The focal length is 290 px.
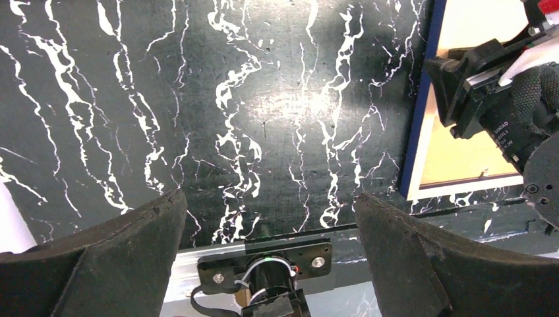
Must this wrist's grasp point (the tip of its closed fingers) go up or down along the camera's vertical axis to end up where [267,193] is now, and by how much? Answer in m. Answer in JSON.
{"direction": "down", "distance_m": 0.024}

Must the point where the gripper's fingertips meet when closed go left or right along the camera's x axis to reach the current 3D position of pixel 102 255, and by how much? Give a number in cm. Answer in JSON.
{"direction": "left", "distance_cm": 4.5}

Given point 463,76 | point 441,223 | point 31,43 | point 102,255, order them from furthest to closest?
point 441,223
point 31,43
point 463,76
point 102,255

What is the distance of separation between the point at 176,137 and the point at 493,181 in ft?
1.468

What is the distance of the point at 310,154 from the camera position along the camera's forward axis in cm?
35.8

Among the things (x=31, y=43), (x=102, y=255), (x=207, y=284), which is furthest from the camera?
(x=207, y=284)

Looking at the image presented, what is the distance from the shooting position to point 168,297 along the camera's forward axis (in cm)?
42.3

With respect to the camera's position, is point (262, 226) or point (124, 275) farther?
point (262, 226)

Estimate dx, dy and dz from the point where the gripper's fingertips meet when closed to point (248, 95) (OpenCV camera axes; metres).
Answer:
(-0.025, -0.090, 0.163)

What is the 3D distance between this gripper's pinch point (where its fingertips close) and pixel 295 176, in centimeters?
22.1

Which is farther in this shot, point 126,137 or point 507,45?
point 126,137

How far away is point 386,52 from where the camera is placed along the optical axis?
1.041 feet

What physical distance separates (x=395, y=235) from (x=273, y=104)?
0.795 ft

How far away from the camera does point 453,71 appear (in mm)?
241

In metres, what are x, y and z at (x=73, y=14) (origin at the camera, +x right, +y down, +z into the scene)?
(-0.181, -0.132, 0.254)

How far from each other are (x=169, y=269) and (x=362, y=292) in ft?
1.503

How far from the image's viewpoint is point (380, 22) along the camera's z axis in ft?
0.991

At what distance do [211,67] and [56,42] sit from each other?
0.142 metres

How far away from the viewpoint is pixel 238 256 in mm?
412

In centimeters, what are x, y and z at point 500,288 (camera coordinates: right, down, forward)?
(4.4, 2.5, 5.5)

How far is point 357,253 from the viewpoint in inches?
17.81

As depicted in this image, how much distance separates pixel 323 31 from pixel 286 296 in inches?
11.48

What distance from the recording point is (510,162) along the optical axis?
8.57 inches

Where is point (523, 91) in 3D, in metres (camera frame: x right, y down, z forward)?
(0.180, -0.050, 0.203)

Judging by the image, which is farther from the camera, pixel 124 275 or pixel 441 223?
pixel 441 223

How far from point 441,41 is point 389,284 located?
0.987ft

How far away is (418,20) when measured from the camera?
308 mm
